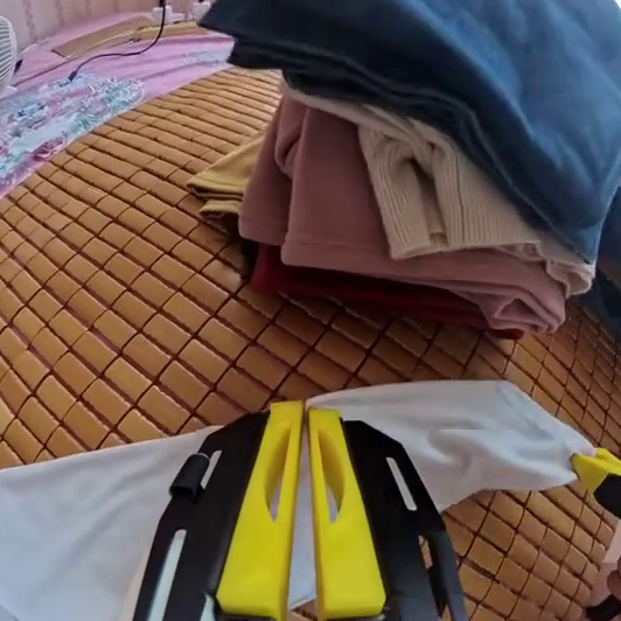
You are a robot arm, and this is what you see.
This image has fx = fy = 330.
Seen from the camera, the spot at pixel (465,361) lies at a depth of 31.2 centimeters.
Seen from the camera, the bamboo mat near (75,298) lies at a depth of 28.5 centimeters.
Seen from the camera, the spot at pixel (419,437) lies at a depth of 25.3 centimeters.
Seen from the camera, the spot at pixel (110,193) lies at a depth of 36.3 centimeters.
